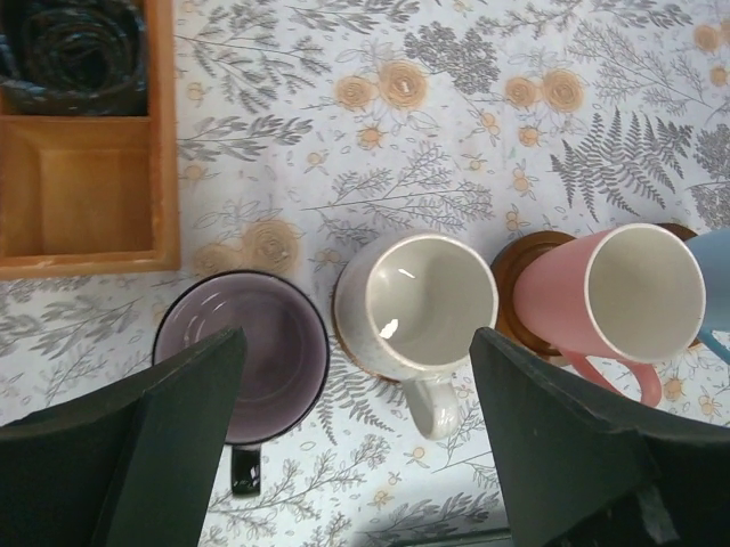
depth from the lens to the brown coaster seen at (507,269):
34.8 centimeters.
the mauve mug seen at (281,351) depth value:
30.8 centimeters.
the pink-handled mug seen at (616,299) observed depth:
31.8 centimeters.
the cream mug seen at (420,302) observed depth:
32.9 centimeters.
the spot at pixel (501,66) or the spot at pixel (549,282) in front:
The spot at pixel (549,282).
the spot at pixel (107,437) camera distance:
7.0 centimeters.
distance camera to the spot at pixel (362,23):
35.7 centimeters.
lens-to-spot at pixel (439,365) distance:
24.3 centimeters.
